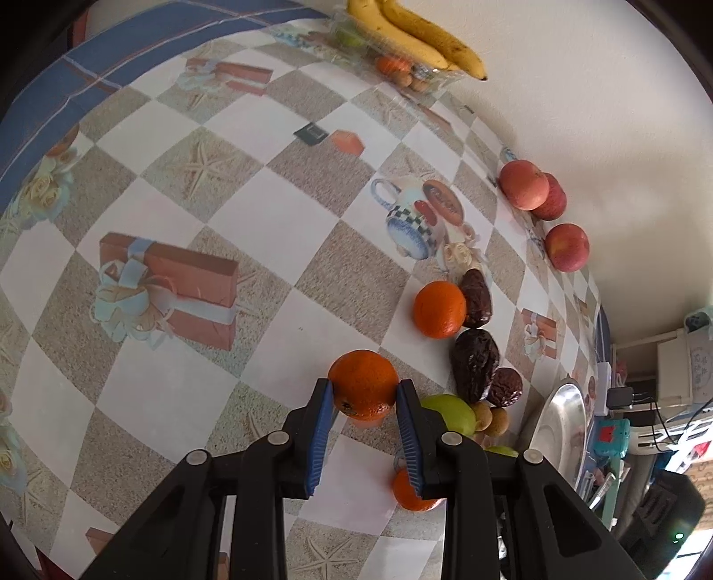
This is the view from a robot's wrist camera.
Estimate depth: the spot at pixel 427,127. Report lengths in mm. 254 millimetres
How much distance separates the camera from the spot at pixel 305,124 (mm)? 178 millimetres
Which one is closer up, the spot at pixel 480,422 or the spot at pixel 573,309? The spot at pixel 480,422
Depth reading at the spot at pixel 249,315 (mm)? 140 millimetres
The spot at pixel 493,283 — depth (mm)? 248 millimetres
